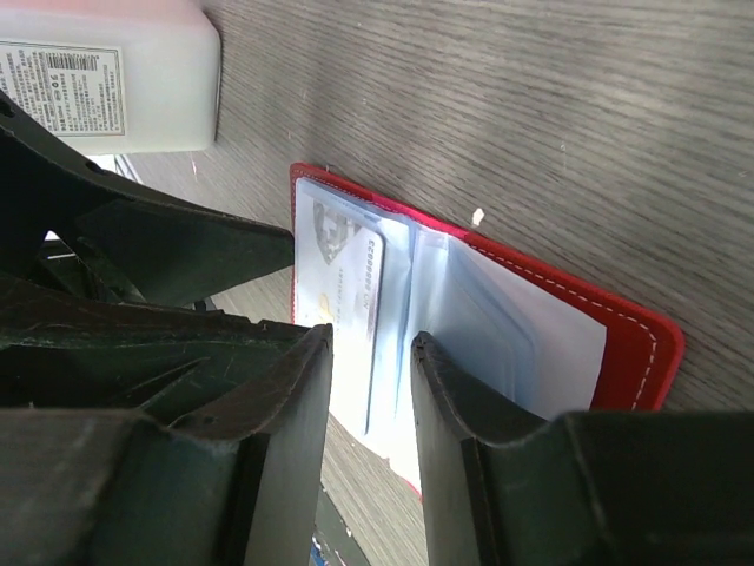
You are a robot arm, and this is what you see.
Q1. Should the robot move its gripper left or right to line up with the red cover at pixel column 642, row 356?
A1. Right.

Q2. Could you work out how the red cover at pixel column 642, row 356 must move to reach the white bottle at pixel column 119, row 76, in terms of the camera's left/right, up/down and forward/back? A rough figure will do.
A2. Left 18 cm, then up 12 cm, then forward 13 cm.

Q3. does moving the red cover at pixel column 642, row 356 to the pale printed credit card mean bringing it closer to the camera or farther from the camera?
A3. Farther.

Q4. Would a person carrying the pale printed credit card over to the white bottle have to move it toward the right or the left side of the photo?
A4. Left.

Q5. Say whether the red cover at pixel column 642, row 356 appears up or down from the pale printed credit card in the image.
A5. Down.

